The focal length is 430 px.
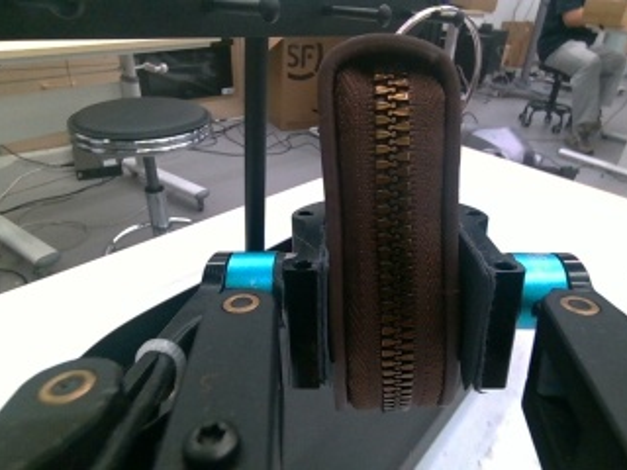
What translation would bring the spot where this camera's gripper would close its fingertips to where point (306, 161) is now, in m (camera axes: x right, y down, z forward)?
(-0.051, -0.387, 2.100)

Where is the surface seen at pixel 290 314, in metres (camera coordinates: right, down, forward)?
(-0.004, 0.016, 0.084)

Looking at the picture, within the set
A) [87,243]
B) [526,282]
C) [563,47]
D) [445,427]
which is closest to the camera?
[526,282]

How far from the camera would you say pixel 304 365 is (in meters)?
0.087

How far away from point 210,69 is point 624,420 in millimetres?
2906

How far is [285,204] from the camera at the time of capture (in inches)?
17.48

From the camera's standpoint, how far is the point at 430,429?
0.663 feet

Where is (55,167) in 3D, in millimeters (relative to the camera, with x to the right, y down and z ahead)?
(-1160, -306, 2016)

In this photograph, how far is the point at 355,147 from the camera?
8.1cm

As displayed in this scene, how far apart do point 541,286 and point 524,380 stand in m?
0.199

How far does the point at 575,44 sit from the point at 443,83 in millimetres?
3296

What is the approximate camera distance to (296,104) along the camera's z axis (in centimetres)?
253.6

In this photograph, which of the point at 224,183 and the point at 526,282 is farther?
the point at 224,183

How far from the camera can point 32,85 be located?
5.699 feet

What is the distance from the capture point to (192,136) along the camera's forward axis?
40.25 inches

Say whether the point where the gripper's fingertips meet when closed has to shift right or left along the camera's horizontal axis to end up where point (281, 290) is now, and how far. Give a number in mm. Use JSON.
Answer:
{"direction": "left", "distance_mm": 26}

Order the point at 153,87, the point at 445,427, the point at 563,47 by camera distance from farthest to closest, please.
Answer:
1. the point at 563,47
2. the point at 153,87
3. the point at 445,427

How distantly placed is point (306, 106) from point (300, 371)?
2.616 metres

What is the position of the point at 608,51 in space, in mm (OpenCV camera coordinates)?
(1874, -1168, 2538)

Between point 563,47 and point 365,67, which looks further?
point 563,47

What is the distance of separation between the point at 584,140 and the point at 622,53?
55.9cm

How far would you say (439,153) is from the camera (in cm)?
8.1

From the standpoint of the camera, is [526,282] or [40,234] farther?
[40,234]

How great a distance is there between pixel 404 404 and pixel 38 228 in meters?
1.801

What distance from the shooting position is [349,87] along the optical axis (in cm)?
7.9

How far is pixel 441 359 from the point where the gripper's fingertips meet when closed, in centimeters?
3.1

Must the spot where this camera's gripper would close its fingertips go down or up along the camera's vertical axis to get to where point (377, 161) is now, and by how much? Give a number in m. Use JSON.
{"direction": "up", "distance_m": 0.022}
